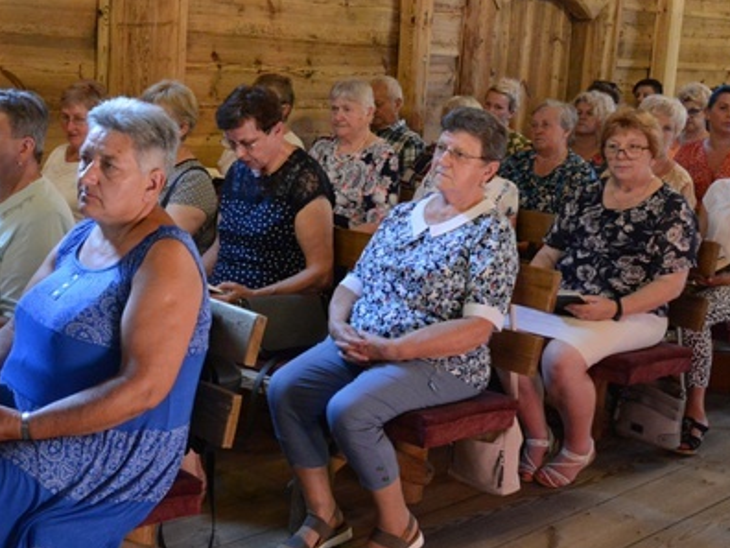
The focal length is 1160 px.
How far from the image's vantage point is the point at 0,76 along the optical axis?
484cm

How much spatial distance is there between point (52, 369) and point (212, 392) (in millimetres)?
435

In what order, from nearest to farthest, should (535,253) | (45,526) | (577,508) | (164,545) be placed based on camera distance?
(45,526) → (164,545) → (577,508) → (535,253)

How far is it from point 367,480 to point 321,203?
41.0 inches

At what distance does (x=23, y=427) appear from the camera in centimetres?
219

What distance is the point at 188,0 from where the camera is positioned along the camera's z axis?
550 centimetres

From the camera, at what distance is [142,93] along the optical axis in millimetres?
4762

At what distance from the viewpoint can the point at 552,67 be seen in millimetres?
7871

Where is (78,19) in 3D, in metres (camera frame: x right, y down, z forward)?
(-1.26, -1.12, 5.06)

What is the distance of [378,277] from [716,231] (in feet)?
6.66

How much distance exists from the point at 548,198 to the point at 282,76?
145cm

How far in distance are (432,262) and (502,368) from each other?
1.44 feet

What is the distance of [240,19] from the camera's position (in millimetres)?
5789

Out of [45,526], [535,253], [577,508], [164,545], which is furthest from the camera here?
[535,253]

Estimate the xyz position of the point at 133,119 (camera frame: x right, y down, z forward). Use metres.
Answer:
(-0.47, -0.32, 2.35)

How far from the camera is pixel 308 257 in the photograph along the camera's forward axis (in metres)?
3.81

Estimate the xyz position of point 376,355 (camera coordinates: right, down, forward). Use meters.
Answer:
(0.03, 0.22, 3.22)

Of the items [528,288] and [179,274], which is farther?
[528,288]

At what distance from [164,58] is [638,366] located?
2582 mm

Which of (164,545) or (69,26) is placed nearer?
(164,545)

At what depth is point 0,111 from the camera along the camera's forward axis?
2936mm

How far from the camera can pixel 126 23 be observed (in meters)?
5.17
